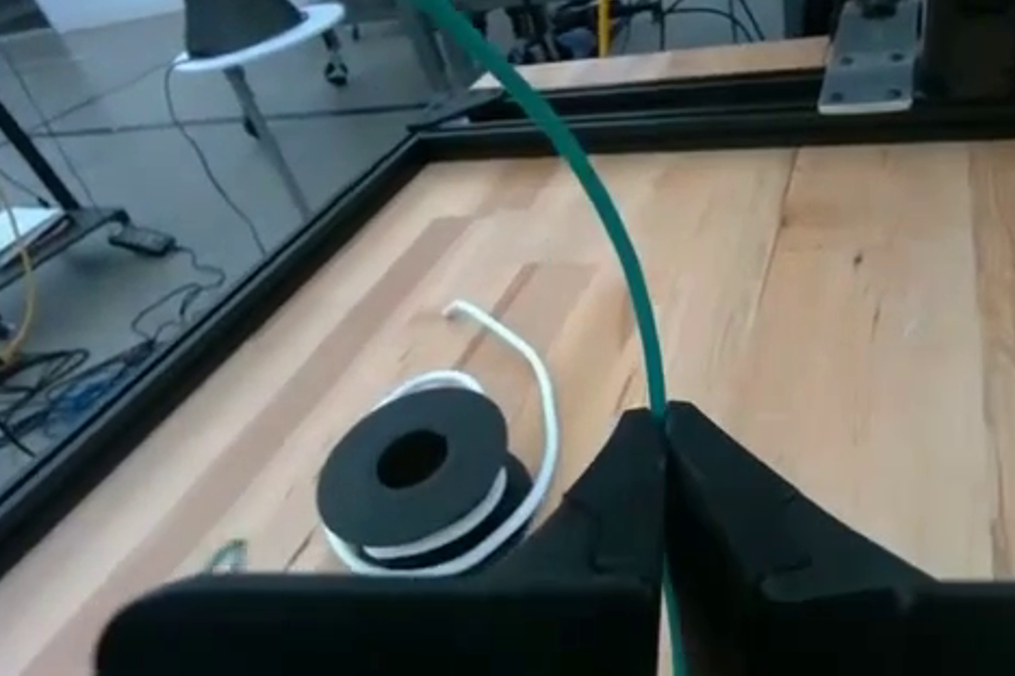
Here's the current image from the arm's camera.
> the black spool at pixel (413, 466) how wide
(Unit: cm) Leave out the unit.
6.4
